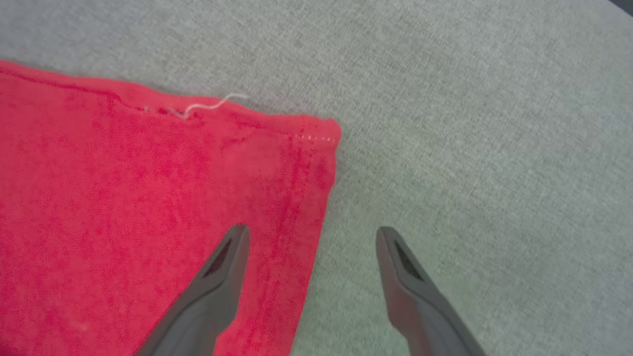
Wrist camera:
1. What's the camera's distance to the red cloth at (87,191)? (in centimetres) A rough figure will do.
Roughly 13 cm.
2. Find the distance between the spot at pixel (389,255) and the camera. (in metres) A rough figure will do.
Roughly 0.10 m.
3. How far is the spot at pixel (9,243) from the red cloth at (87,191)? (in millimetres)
Roughly 36 mm.
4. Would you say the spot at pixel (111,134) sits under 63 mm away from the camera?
No.
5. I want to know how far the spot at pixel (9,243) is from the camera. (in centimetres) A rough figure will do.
Roughly 12 cm.
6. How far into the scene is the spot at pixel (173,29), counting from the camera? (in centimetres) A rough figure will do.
Roughly 15 cm.
